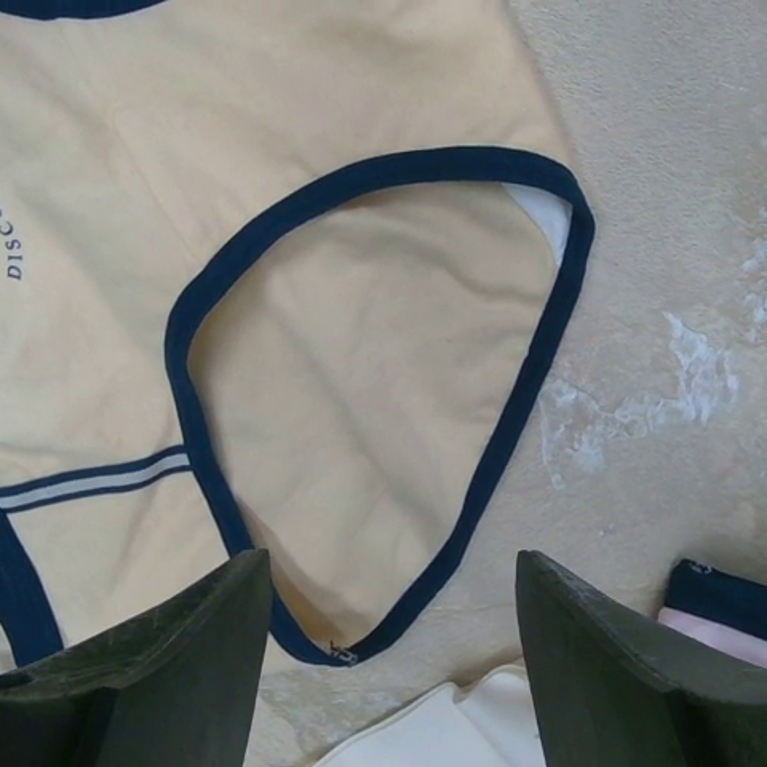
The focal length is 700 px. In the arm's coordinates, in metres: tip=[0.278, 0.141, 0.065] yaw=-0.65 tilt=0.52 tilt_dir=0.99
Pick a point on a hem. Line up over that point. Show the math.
Hem: at (453, 163)
Where the gripper would land: (400, 472)
Offset right in the image ≈ 0.014 m
Offset up in the image ≈ 0.086 m
Image right, in the arm's axes = (cos(yaw), sin(yaw)) = (cos(-0.65), sin(-0.65)) = (0.796, -0.605)
Image up, in the arm's axes = (-sin(yaw), cos(yaw)) = (0.605, 0.796)
Move = offset right × image right + offset up × image up = 0.014 × (0.796, -0.605) + 0.086 × (0.605, 0.796) = (0.063, 0.060) m
New position = tip + move = (0.278, 0.141) + (0.063, 0.060) = (0.341, 0.201) m
Length of the move = √(0.063² + 0.060²) = 0.087 m
Lined up before moving (within 0.02 m)? 0.087 ≥ 0.02, so no
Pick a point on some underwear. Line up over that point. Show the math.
Underwear: at (176, 238)
Where the gripper would land: (400, 472)
Offset right in the image ≈ -0.061 m
Offset up in the image ≈ 0.067 m
Image right, in the arm's axes = (cos(yaw), sin(yaw)) = (cos(-0.65), sin(-0.65)) = (0.796, -0.605)
Image up, in the arm's axes = (-sin(yaw), cos(yaw)) = (0.605, 0.796)
Move = offset right × image right + offset up × image up = -0.061 × (0.796, -0.605) + 0.067 × (0.605, 0.796) = (-0.008, 0.090) m
New position = tip + move = (0.278, 0.141) + (-0.008, 0.090) = (0.270, 0.231) m
Length of the move = √((-0.008)² + 0.090²) = 0.090 m
Lined up before moving (within 0.02 m)? 0.090 ≥ 0.02, so no
